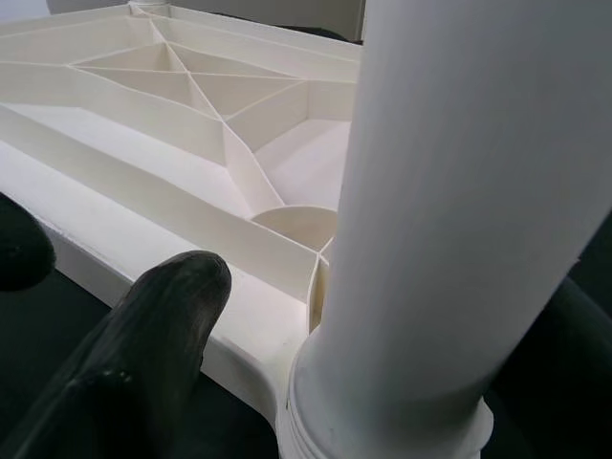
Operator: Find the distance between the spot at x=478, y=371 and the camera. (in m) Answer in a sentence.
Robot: Its depth is about 0.061 m.
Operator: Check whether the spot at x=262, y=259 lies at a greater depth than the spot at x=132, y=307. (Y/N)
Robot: Y
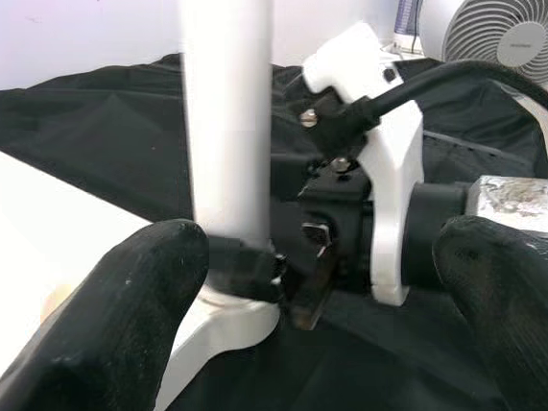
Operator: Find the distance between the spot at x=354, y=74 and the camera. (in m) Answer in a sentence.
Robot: Its depth is about 0.144 m.
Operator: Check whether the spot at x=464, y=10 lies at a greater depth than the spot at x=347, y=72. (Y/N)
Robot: Y
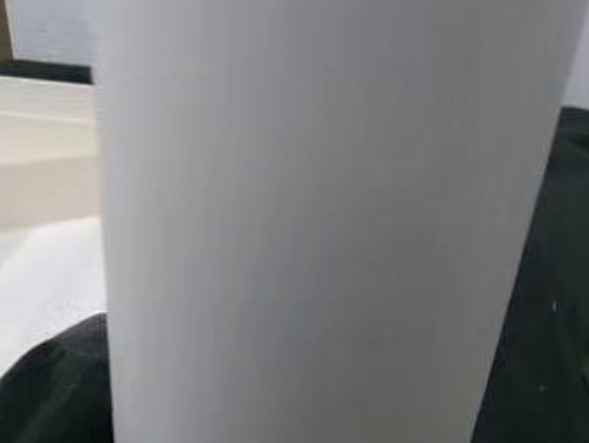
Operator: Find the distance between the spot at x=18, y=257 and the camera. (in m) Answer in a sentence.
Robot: Its depth is about 0.265 m.
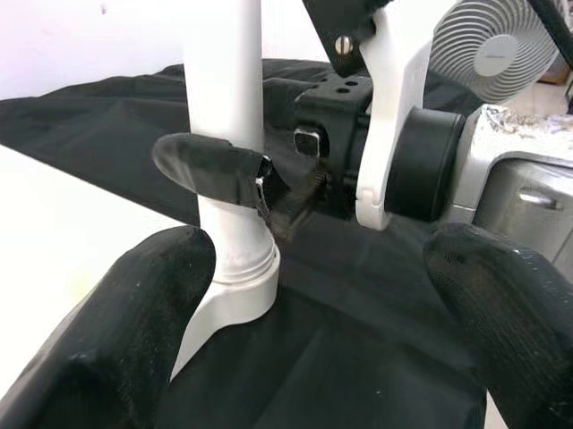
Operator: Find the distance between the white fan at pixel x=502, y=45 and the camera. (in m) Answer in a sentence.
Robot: Its depth is about 0.543 m.
